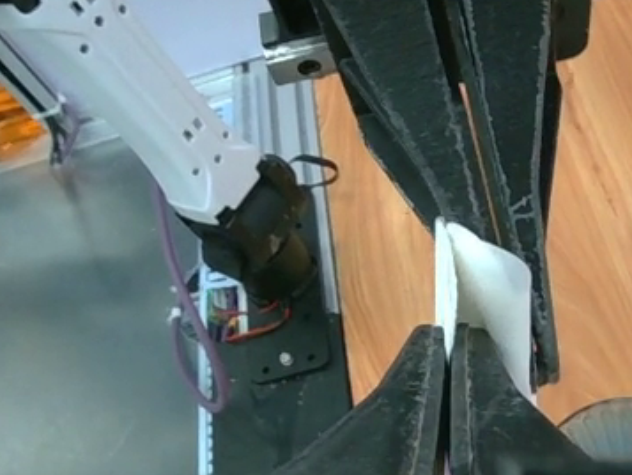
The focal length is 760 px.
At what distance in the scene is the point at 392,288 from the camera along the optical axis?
66.5 centimetres

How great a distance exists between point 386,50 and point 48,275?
2.443 ft

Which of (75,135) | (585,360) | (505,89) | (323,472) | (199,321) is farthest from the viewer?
(75,135)

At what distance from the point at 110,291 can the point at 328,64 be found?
2.057 ft

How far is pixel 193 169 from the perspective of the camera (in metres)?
0.545

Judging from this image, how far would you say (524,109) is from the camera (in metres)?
0.131

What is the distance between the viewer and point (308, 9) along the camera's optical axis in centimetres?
18.1

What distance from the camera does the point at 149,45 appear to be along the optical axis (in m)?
0.501

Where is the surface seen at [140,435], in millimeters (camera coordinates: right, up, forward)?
(-143, -167, 671)

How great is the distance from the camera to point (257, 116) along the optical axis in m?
0.844

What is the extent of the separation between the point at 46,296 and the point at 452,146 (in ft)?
2.392

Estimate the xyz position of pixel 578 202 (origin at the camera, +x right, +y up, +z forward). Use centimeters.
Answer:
(23.1, 3.1, 64.4)

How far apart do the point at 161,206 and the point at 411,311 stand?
312mm

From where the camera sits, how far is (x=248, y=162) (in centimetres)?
57.6

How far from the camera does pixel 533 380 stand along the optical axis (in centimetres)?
14.8

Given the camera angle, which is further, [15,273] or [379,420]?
[15,273]

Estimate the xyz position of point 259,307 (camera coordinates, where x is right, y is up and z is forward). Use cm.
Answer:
(-4.6, -6.2, 68.8)

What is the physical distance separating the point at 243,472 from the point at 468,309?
20.08 inches

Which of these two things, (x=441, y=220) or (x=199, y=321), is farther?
(x=199, y=321)

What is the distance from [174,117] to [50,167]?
1.457ft

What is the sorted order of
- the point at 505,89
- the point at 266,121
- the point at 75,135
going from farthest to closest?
the point at 75,135 > the point at 266,121 > the point at 505,89

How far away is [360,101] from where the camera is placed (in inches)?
7.19

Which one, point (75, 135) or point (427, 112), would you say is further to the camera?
point (75, 135)
